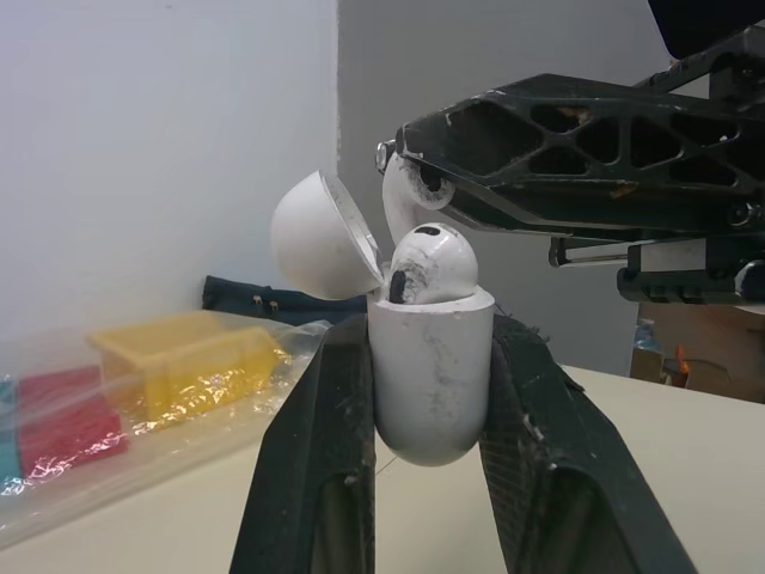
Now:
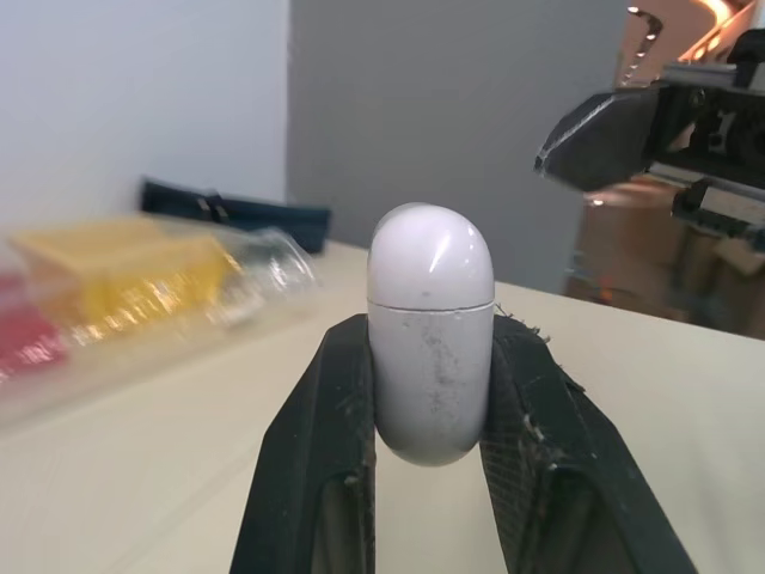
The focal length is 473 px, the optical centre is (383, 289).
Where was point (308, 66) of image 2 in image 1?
[356, 166]
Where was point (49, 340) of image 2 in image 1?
[111, 431]
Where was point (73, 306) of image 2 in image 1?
[136, 399]
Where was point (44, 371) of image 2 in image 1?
[103, 461]
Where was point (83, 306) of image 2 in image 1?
[144, 398]
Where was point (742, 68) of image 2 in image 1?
moved
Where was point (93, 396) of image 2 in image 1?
[145, 485]
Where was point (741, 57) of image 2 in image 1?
moved
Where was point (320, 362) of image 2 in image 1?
on the gripper
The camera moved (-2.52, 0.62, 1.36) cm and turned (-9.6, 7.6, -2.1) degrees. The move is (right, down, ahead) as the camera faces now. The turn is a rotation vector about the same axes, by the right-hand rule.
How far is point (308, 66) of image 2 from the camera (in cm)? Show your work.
In image 1: (356, 166)
Lens distortion: small
With the camera's turn undone = (356, 166) rotated by (9.6, -7.6, 2.1) degrees = (295, 71)
Shift in x = 295 - 308 = -13 px
Pixels from centre = 295 - 383 = -88 px
Depth = (focal length · move right - pixels from centre · move ahead) / shift = (473 · (-2.52) - (-88) · 1.36) / (-13) = (-1191.96 - (-119.68)) / (-13) = -1072.28 / (-13) = 82.5 cm
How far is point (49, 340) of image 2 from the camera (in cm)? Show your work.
In image 1: (111, 431)
Lens distortion: small
With the camera's turn undone = (111, 431) rotated by (9.6, -7.6, 2.1) degrees = (28, 345)
Shift in x = 28 - 49 = -21 px
Pixels from centre = 28 - 383 = -355 px
Depth = (focal length · move right - pixels from centre · move ahead) / shift = (473 · (-2.52) - (-355) · 1.36) / (-21) = (-1191.96 - (-482.8)) / (-21) = -709.16 / (-21) = 33.8 cm
